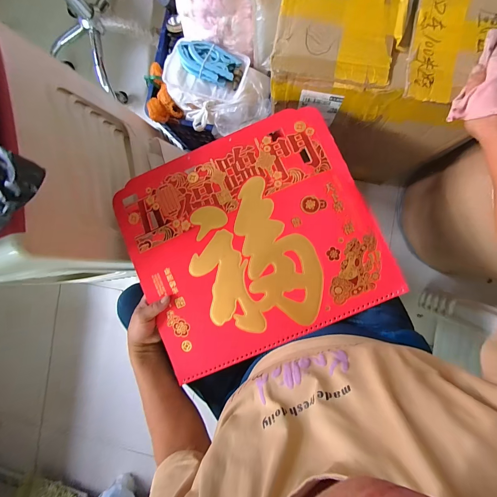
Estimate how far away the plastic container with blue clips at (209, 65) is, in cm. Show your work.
Endpoints: (167, 58), (239, 85)
Physical size ≈ 19.3 cm
Apparent size = √((239 − 167)² + (85 − 58)²) = 77 px
Focal length ≈ 270 px
Depth = focal length × physical size ÷ apparent size = 270 × 19.3 ÷ 77 = 67.7 cm
